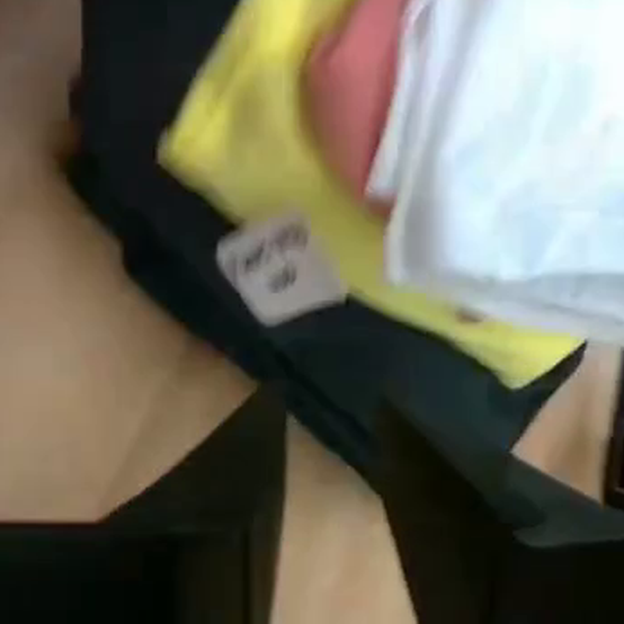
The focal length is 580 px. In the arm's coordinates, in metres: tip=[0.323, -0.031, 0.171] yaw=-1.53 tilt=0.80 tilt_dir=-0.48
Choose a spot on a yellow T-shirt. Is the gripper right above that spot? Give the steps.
Yellow T-shirt: at (240, 150)
Spot straight below the gripper: (107, 462)
Gap right in the image ≈ 0.008 m
Gap up in the image ≈ 0.089 m
Image right, in the arm's axes = (cos(yaw), sin(yaw)) = (cos(-1.53), sin(-1.53)) = (0.041, -0.999)
Image up, in the arm's axes = (-sin(yaw), cos(yaw)) = (0.999, 0.041)
Move = gap right * image right + gap up * image up = 0.008 * (0.041, -0.999) + 0.089 * (0.999, 0.041) = (0.089, -0.004) m
New position = tip + move = (0.323, -0.031) + (0.089, -0.004) = (0.412, -0.035) m
Length of the move = sqrt(0.089^2 + (-0.004)^2) = 0.089 m
Lined up (within 0.02 m)? 0.089 >= 0.02, so no
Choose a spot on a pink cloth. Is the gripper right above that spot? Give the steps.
Pink cloth: at (351, 67)
Spot straight below the gripper: (107, 462)
Gap right in the image ≈ 0.023 m
Gap up in the image ≈ 0.096 m
Image right, in the arm's axes = (cos(yaw), sin(yaw)) = (cos(-1.53), sin(-1.53)) = (0.041, -0.999)
Image up, in the arm's axes = (-sin(yaw), cos(yaw)) = (0.999, 0.041)
Move = gap right * image right + gap up * image up = 0.023 * (0.041, -0.999) + 0.096 * (0.999, 0.041) = (0.097, -0.019) m
New position = tip + move = (0.323, -0.031) + (0.097, -0.019) = (0.420, -0.050) m
Length of the move = sqrt(0.097^2 + (-0.019)^2) = 0.099 m
Lined up (within 0.02 m)? 0.099 >= 0.02, so no
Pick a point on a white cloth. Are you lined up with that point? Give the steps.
White cloth: at (551, 173)
Spot straight below the gripper: (107, 462)
Gap right in the image ≈ 0.079 m
Gap up in the image ≈ 0.070 m
Image right, in the arm's axes = (cos(yaw), sin(yaw)) = (cos(-1.53), sin(-1.53)) = (0.041, -0.999)
Image up, in the arm's axes = (-sin(yaw), cos(yaw)) = (0.999, 0.041)
Move = gap right * image right + gap up * image up = 0.079 * (0.041, -0.999) + 0.070 * (0.999, 0.041) = (0.073, -0.076) m
New position = tip + move = (0.323, -0.031) + (0.073, -0.076) = (0.396, -0.107) m
Length of the move = sqrt(0.073^2 + (-0.076)^2) = 0.105 m
Lined up (within 0.02 m)? 0.105 >= 0.02, so no
